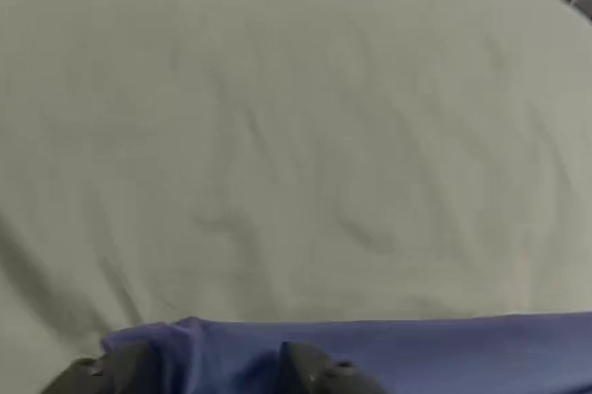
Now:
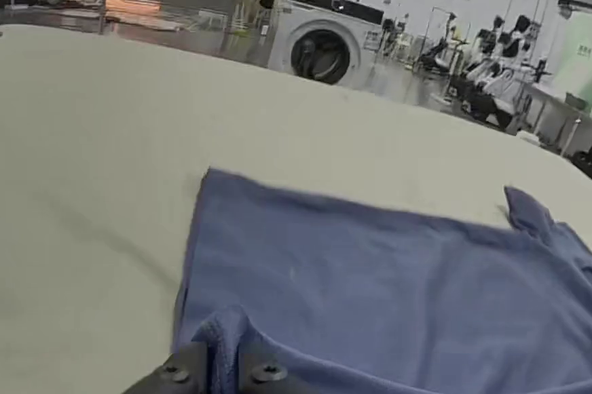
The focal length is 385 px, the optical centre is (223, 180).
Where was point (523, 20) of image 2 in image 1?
out of view
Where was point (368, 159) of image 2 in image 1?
out of view
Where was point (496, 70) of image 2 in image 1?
out of view
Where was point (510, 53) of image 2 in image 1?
out of view
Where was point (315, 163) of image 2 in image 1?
out of view
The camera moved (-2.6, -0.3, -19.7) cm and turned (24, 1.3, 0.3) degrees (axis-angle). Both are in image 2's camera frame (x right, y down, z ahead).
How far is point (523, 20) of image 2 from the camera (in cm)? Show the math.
In image 1: out of view, so can't triangulate
Depth ≈ 374.3 cm
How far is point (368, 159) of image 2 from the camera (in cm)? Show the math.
In image 1: out of view, so can't triangulate
Depth ≈ 57.6 cm
